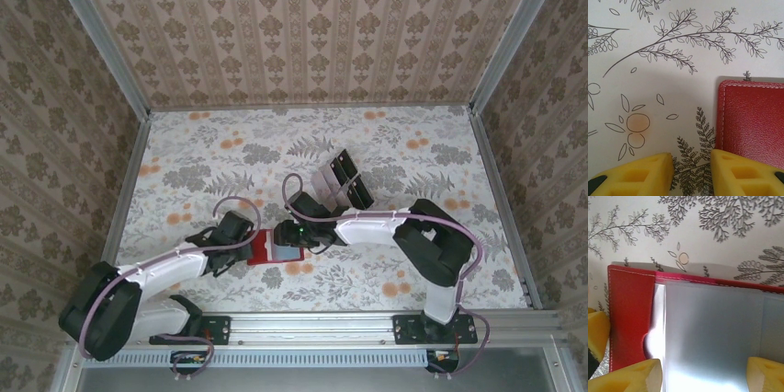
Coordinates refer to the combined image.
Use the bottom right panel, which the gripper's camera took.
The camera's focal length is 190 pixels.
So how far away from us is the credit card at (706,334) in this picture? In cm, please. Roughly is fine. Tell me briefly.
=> The estimated depth of the credit card at (706,334) from the camera is 11 cm.
